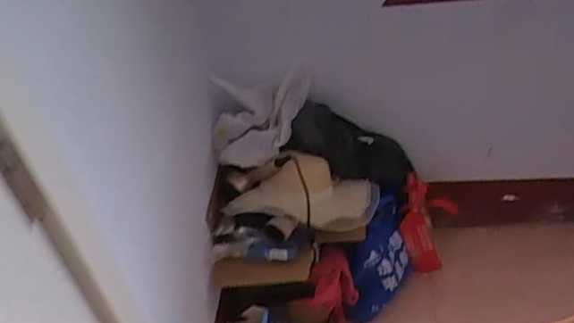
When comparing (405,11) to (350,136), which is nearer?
(405,11)

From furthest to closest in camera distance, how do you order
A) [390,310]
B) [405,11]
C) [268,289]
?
[390,310] > [268,289] > [405,11]

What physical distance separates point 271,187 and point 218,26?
17.65 inches

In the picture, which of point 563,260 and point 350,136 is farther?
point 563,260

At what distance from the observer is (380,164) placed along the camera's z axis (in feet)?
4.816

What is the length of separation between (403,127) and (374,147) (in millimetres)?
116

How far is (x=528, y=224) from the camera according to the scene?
64.78 inches

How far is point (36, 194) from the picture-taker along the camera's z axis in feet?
1.924

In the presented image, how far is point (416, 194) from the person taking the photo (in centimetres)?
148.9

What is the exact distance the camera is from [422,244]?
5.104 ft

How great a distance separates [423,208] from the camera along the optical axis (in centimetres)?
150.9

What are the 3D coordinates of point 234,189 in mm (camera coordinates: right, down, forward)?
(-144, 77, 1420)

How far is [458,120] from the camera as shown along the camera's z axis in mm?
1481

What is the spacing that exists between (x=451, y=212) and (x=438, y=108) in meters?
0.336

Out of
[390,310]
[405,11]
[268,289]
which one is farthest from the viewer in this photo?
[390,310]

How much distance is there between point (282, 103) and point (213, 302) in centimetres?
57.5

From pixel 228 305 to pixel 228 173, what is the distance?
353 millimetres

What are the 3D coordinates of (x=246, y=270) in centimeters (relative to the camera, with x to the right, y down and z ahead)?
(-10.3, 27.8, 131.4)

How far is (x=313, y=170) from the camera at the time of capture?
4.463 feet

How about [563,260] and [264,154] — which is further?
[563,260]

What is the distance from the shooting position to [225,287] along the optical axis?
1314 millimetres

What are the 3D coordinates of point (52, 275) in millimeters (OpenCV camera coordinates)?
(-288, 140, 634)

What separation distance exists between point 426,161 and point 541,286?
59.7cm
